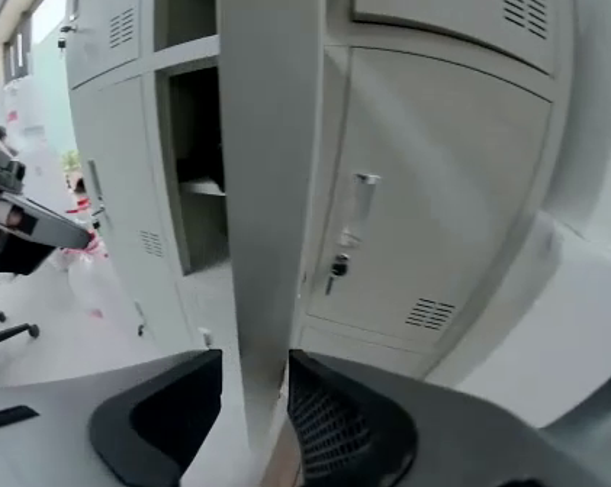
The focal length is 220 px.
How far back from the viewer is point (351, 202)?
28.7 cm

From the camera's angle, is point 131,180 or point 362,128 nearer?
point 362,128

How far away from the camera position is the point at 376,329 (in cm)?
39.2

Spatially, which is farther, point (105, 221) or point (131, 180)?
point (105, 221)

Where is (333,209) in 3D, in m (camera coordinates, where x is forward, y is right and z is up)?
(0.296, 0.037, 0.045)

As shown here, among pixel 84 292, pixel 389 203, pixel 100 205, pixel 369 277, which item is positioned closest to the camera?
pixel 389 203

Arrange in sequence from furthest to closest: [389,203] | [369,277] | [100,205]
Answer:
1. [100,205]
2. [369,277]
3. [389,203]

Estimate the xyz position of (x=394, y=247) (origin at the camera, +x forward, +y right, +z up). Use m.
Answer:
(0.306, 0.123, -0.005)

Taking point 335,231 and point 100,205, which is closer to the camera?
point 335,231

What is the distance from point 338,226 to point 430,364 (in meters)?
0.365

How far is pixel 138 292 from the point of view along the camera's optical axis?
1.779 ft

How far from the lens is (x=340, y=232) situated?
0.310 m

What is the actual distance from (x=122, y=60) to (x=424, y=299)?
0.650 m

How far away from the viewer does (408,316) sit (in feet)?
1.182

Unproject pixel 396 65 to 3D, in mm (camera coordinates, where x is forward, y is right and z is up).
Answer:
(201, 109, 191)

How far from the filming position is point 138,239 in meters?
0.429

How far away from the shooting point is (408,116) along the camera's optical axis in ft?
0.746

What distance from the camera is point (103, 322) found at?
590mm

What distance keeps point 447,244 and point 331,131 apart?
0.701 feet

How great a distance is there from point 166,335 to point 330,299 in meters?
0.607

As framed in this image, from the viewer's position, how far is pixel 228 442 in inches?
17.86

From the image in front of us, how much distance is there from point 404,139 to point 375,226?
0.114 meters

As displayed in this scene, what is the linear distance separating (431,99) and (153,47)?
0.398m
